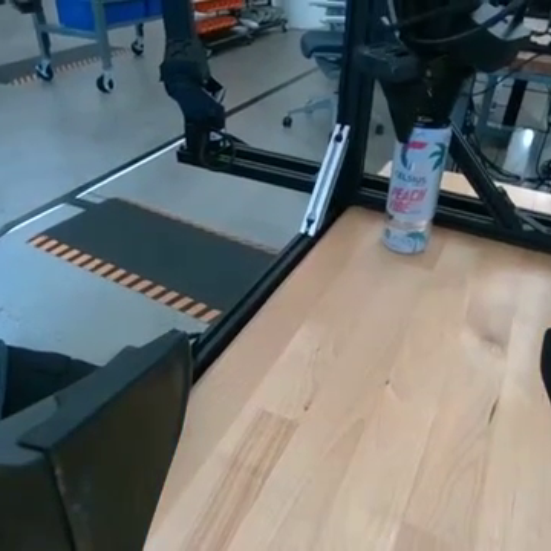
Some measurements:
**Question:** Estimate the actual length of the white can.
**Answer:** 14.6cm, roughly.

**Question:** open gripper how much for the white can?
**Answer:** Around 5.4cm, I'd say.

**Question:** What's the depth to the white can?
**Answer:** 53.4cm from the camera.

